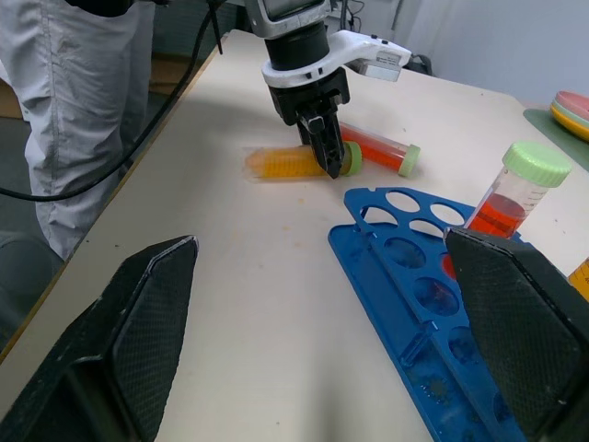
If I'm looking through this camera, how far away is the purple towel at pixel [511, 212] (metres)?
The camera can't see the purple towel from here.
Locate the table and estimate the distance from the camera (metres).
[276, 276], 0.251 meters
